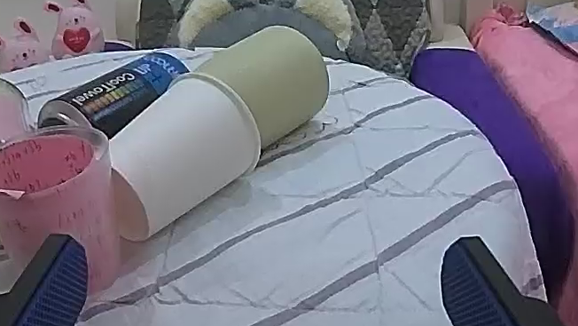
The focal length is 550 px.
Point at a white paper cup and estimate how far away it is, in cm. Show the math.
Location: (193, 139)
Edge pixels: (144, 111), (203, 201)
Size in pixels = sqrt((203 - 144)^2 + (201 - 111)^2) = 108 px
Actual size ≈ 5.9 cm
Distance from the camera = focal length * actual size / size in pixels = 550 * 5.9 / 108 = 30.0 cm
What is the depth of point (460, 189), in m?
0.32
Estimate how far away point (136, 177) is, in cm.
26.5
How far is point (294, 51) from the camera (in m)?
0.39
